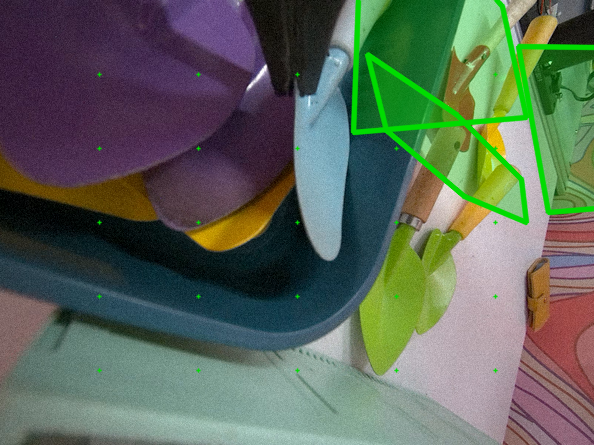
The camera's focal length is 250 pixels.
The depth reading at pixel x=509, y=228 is 38.6 centimeters.
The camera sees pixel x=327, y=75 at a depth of 12.0 centimeters.
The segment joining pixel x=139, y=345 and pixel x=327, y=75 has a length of 12.3 centimeters.
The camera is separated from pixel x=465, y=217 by 27.9 centimeters.
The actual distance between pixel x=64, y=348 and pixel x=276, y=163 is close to 8.2 centimeters.
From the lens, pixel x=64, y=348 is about 4.6 centimeters away.
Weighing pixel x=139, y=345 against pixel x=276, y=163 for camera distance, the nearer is pixel x=139, y=345.
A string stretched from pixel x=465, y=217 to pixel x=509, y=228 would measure 17.5 centimeters.
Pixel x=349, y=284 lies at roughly 10.9 centimeters from the camera.
